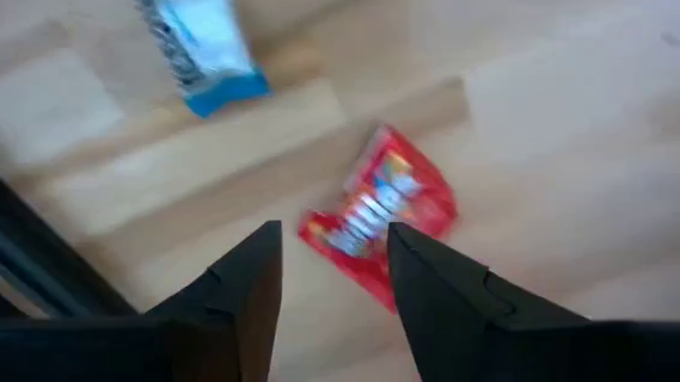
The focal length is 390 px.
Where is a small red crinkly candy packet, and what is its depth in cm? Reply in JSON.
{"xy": [397, 190], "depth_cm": 16.8}
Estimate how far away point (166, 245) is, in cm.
19.8
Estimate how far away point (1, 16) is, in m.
0.139
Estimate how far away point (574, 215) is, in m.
0.209
